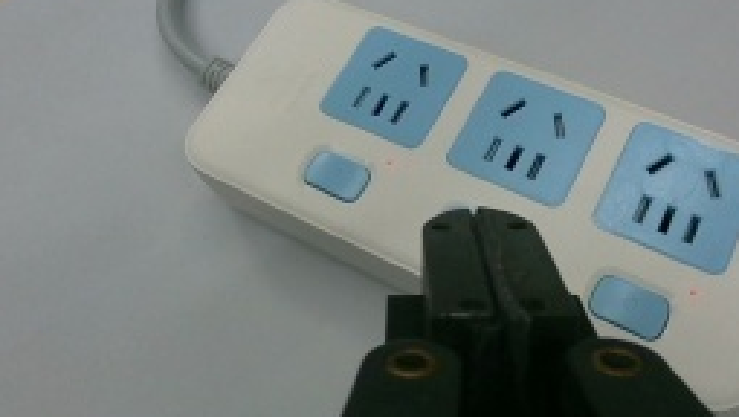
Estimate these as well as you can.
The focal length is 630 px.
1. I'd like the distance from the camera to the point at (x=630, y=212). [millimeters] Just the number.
154
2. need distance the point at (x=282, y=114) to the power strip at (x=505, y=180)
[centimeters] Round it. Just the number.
7
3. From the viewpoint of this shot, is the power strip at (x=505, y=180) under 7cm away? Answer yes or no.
no
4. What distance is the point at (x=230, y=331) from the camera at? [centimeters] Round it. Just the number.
19
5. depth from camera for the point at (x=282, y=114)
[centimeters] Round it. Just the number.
19
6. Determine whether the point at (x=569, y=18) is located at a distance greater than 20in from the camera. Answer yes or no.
no
